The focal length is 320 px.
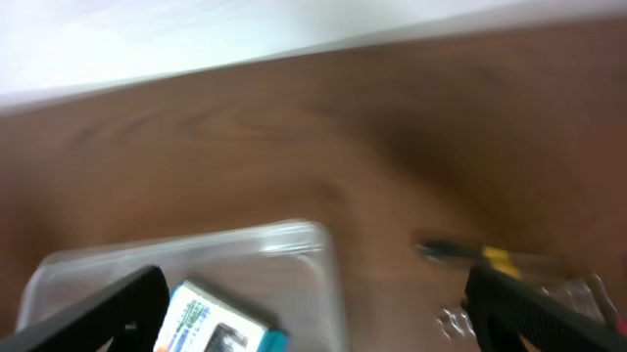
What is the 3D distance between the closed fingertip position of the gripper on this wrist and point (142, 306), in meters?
0.046

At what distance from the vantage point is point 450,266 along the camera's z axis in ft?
1.164

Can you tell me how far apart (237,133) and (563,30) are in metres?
0.469

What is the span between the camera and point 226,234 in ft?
1.363

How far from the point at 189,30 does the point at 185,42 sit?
0.025m

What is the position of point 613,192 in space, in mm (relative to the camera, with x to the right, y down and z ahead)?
(336, 19, 349)

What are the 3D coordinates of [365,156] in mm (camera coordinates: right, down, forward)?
(72, -23, 417)

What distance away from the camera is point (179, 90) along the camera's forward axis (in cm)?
51.4

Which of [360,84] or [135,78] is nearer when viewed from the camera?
[360,84]

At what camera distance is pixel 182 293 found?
363 mm

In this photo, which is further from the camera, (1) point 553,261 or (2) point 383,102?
(2) point 383,102

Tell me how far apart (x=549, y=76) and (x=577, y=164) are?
12.3 centimetres

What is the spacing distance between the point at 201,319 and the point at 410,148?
0.323m

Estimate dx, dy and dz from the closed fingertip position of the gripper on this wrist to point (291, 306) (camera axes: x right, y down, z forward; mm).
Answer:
(-22, 119, 276)

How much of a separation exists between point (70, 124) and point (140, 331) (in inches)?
23.28

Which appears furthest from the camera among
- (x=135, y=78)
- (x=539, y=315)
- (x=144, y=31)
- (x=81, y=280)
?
(x=135, y=78)

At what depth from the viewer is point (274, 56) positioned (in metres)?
0.494

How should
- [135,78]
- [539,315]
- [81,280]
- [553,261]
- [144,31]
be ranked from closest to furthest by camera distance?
[539,315], [553,261], [81,280], [144,31], [135,78]

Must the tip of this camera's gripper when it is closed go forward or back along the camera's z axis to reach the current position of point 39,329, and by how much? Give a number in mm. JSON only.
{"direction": "back", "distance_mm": 34}

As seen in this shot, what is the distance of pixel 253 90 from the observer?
1.596 feet

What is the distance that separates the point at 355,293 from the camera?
1.193ft

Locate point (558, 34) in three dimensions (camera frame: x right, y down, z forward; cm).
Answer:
(33.4, -18.9, 42.3)

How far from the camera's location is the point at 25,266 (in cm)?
45.7

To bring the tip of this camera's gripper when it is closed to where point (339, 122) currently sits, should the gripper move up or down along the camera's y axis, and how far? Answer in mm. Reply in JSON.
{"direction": "up", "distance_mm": 107}

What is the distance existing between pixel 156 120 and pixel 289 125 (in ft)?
0.724

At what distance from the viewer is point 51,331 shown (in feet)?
0.197

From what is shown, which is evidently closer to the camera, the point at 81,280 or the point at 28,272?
the point at 81,280
